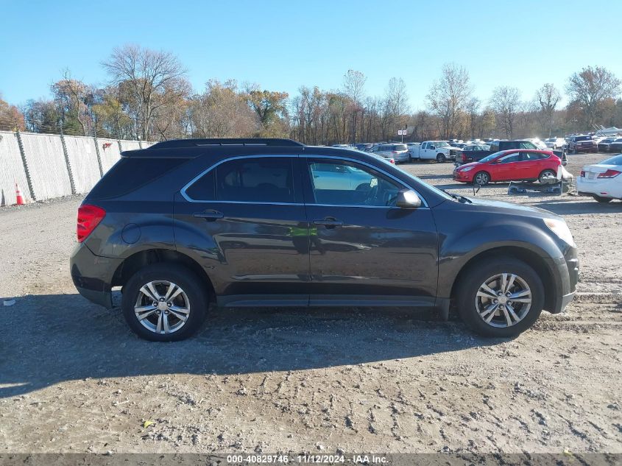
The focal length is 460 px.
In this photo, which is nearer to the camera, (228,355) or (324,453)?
(324,453)

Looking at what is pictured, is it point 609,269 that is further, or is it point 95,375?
point 609,269

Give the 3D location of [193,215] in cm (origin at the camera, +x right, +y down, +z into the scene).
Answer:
(-112, -17, 441)

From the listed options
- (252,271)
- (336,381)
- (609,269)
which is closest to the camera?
(336,381)

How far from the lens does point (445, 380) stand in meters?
3.74

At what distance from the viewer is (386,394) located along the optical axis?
3533 mm

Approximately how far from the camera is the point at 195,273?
455 centimetres

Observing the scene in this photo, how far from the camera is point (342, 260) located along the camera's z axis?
4.36 metres

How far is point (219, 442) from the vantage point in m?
2.98

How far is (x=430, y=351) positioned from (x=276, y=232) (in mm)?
1806

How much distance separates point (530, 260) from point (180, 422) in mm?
3536

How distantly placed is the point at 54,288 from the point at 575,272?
639 cm

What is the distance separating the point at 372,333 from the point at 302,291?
85cm

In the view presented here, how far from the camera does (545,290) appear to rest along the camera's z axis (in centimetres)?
457

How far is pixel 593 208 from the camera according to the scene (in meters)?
12.9

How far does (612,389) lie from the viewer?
355cm

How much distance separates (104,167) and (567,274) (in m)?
23.7

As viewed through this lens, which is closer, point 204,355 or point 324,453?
point 324,453

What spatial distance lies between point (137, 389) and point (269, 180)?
2.19 m

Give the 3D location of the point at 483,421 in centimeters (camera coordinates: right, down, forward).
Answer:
(119, 130, 318)

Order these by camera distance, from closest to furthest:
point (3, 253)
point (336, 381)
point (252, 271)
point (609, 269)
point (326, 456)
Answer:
1. point (326, 456)
2. point (336, 381)
3. point (252, 271)
4. point (609, 269)
5. point (3, 253)

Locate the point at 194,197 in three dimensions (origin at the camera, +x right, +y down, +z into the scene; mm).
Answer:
(-1130, -343, 4488)

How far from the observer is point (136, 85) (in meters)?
55.0
